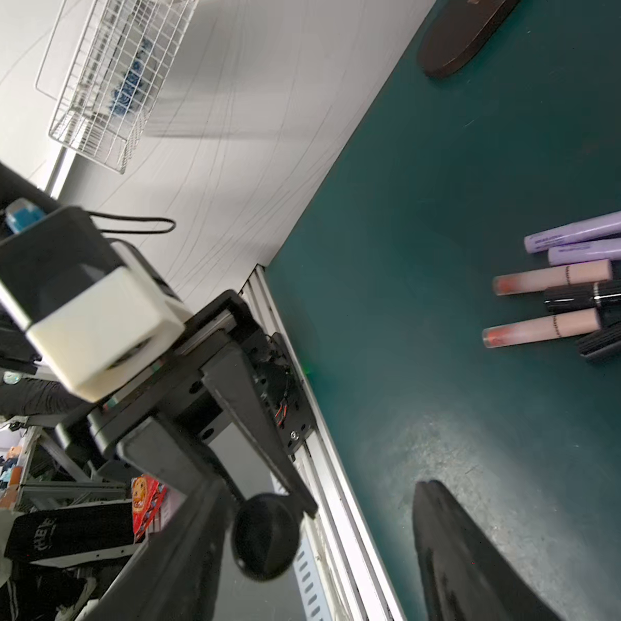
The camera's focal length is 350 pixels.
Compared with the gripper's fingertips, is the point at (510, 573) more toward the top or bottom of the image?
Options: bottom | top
bottom
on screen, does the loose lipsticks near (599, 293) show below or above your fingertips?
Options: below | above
above
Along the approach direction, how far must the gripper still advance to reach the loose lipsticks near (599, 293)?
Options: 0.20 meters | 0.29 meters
0.20 meters
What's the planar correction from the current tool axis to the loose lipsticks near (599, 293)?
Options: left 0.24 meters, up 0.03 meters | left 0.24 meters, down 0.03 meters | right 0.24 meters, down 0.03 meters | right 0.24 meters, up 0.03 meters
right 0.24 meters, down 0.03 meters
